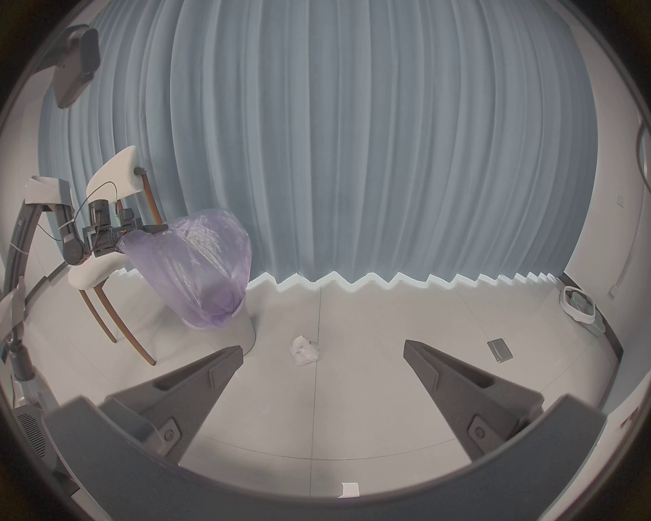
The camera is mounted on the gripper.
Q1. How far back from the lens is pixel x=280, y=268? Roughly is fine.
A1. approx. 87 cm

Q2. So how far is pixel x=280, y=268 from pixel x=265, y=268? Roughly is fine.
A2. approx. 15 cm

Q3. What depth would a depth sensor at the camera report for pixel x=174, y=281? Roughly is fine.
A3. approx. 35 cm

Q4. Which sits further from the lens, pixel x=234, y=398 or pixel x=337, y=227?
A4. pixel x=337, y=227

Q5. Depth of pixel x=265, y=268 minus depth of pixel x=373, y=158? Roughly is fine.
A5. approx. 37 cm

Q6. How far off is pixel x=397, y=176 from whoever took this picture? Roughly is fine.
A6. approx. 64 cm

